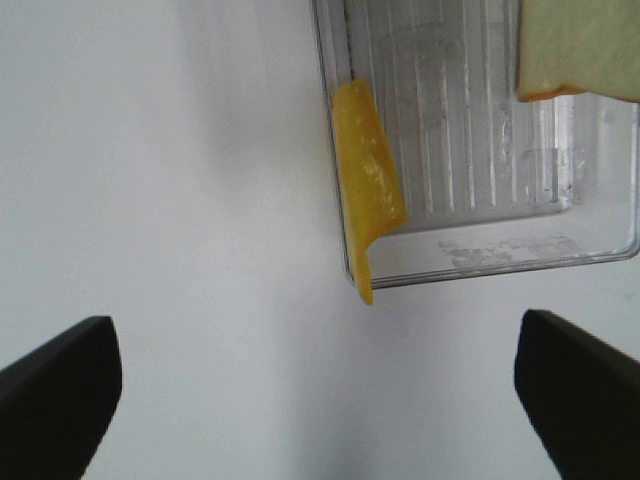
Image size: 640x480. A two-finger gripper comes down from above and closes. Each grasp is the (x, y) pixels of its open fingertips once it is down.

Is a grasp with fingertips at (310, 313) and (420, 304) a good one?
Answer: No

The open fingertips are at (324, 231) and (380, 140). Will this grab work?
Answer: No

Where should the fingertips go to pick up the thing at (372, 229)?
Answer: [[299, 197], [404, 176]]

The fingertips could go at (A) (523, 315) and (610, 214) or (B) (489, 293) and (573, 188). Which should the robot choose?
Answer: B

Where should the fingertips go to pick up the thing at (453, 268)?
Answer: [[467, 198], [469, 295]]

